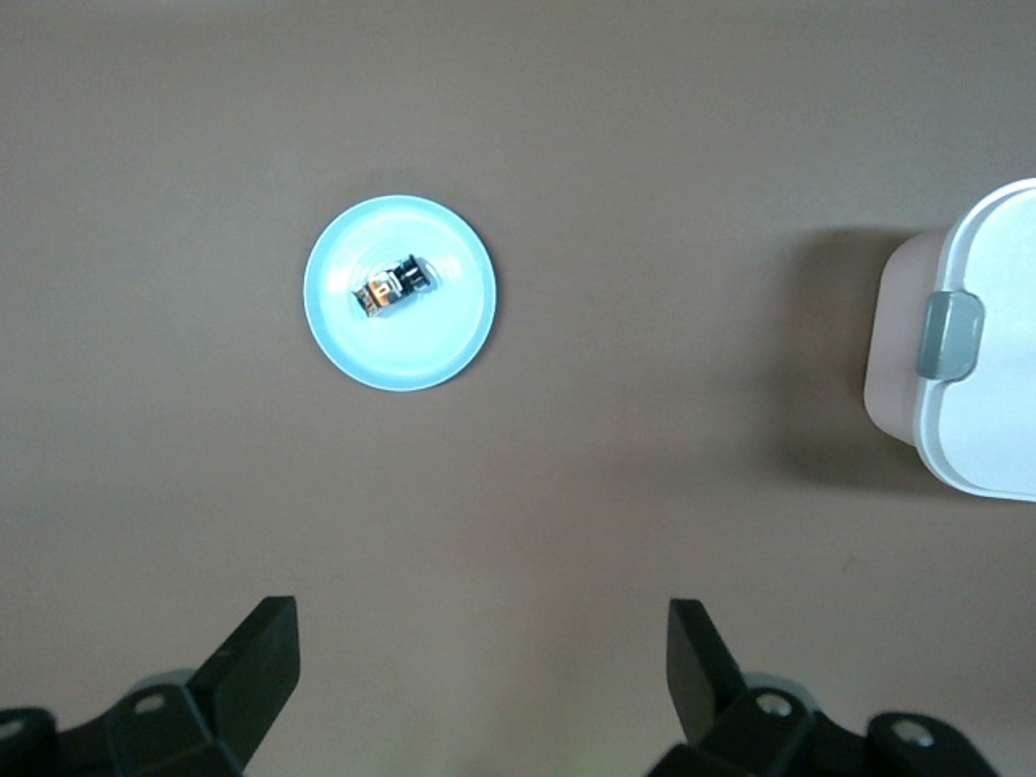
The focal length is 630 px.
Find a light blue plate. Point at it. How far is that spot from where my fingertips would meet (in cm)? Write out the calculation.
Where the fingertips would meet: at (483, 632), depth ≈ 16.4 cm
Light blue plate: at (408, 348), depth ≈ 61.5 cm
Forward = object depth − fingertip depth = 61.5 − 16.4 = 45.1 cm
Right of the fingertips ≈ -10.2 cm
Down from the fingertips ≈ -10.8 cm
Total distance = √(forward² + right² + down²) = √(45.1² + (-10.2)² + (-10.8)²) = 47.5 cm
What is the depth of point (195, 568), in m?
0.661
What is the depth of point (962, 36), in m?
0.571
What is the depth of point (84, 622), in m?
0.673
